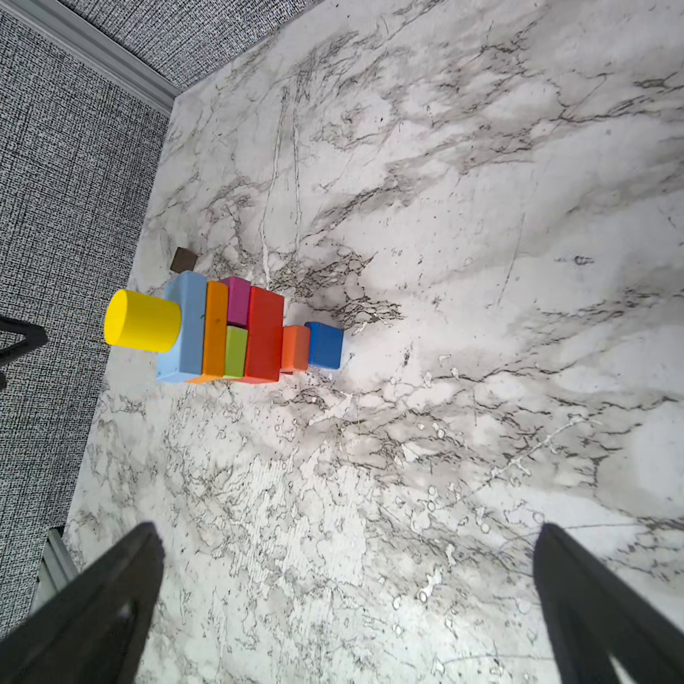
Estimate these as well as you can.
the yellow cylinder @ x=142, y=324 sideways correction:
111 millimetres left
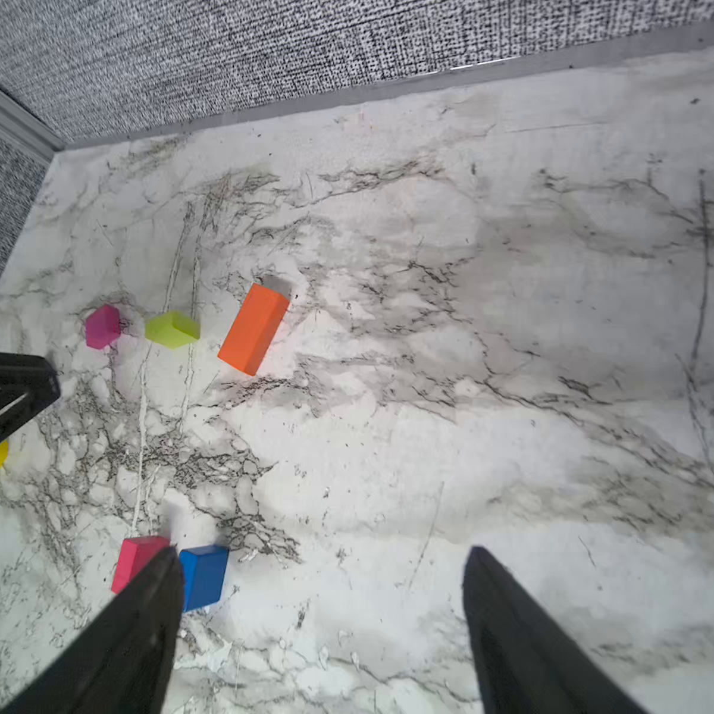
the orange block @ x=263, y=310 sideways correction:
41 millimetres left
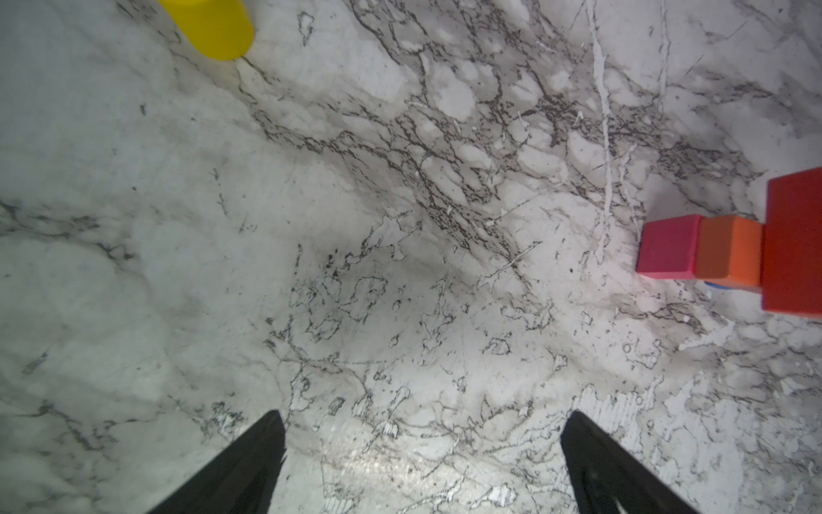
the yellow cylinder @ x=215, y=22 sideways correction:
85 millimetres left
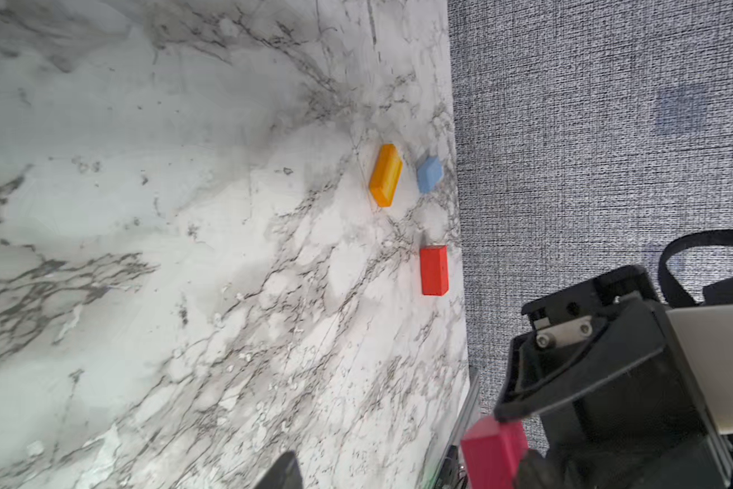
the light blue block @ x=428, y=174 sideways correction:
32 millimetres right
